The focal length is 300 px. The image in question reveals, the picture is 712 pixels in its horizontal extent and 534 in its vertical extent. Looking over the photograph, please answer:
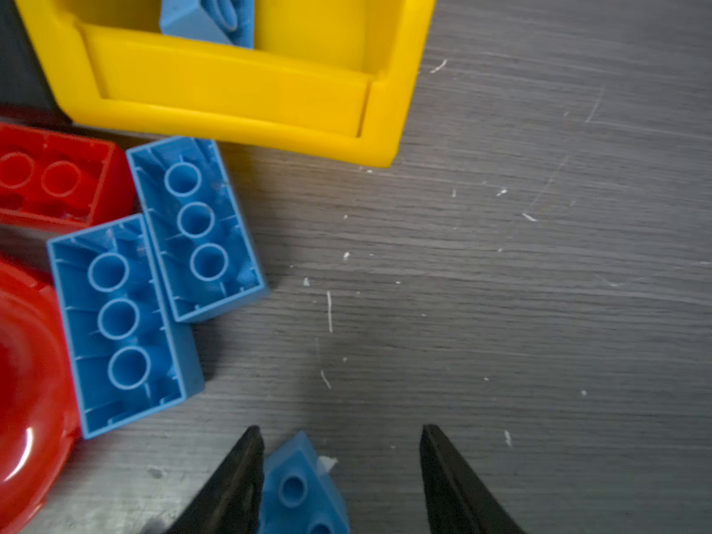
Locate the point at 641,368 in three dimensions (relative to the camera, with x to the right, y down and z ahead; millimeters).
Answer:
(136, 45, 148)

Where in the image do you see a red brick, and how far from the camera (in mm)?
(24, 176), 106 mm

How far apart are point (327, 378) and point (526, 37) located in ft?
0.678

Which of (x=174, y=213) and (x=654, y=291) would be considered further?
(x=654, y=291)

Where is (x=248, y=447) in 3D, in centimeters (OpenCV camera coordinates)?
(-2.8, 4.3, 7.5)

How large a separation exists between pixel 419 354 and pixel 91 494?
13.4 centimetres

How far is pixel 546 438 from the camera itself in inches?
5.31

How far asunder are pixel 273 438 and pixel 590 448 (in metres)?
0.139

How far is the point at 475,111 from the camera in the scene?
0.531ft

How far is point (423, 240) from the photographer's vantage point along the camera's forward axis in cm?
14.4

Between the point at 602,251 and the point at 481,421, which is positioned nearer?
the point at 481,421

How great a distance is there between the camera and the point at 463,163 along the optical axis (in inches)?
6.10

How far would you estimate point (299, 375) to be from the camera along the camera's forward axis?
125 mm

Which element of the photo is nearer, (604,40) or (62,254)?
(62,254)

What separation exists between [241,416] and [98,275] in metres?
0.072

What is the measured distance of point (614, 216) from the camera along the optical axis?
16.3cm

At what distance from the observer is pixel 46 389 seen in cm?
10.0

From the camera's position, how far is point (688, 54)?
0.633ft
